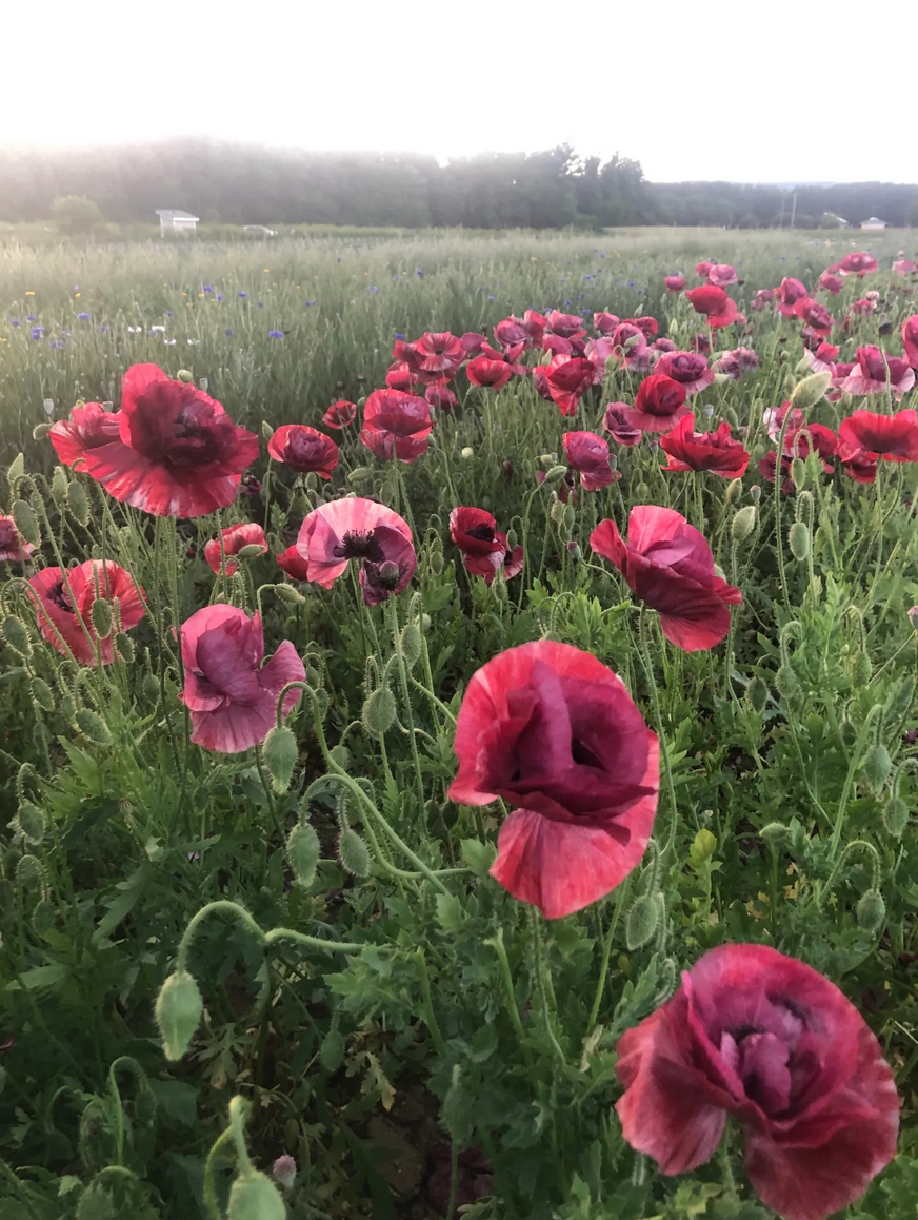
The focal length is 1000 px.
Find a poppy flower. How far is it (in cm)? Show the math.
Location: (558, 773)
Edges: (530, 645), (587, 905)
Size in the image = √((587 - 530)² + (905 - 645)²) = 266 px
Actual size ≈ 6.8 cm
Depth = focal length · actual size / size in the image = 1000 · 6.8 / 266 = 25.6 cm
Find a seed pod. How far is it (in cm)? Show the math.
Location: (178, 1012)
Edges: (174, 1062), (182, 970)
Size in the image = √((182 - 174)² + (1062 - 970)²) = 92 px
Actual size ≈ 2.4 cm
Depth = focal length · actual size / size in the image = 1000 · 2.4 / 92 = 26.1 cm
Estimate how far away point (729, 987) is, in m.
0.25
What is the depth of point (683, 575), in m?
0.35
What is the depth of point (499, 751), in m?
0.25
